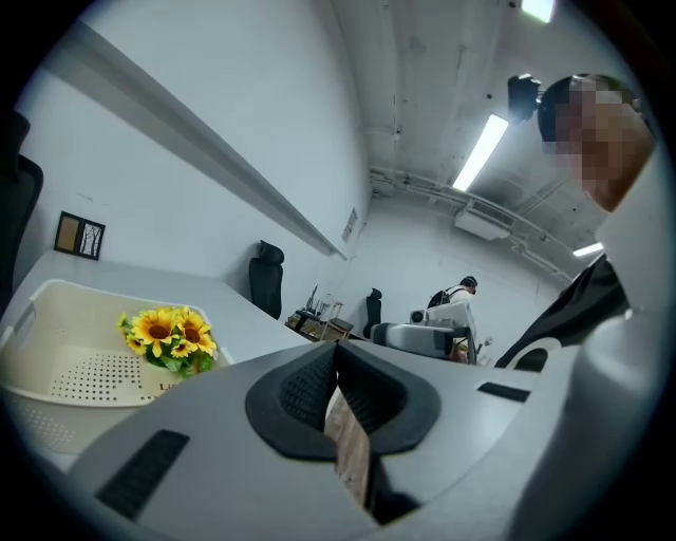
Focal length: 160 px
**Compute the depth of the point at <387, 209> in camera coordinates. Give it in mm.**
Depth: 3071 millimetres.

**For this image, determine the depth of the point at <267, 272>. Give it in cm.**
I'd say 121.0 centimetres.

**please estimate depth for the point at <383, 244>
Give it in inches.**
That's 117.8 inches.

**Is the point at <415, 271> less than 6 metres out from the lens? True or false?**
true

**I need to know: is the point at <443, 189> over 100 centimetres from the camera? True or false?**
true

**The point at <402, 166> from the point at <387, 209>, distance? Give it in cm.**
Best guess: 94.9 centimetres.

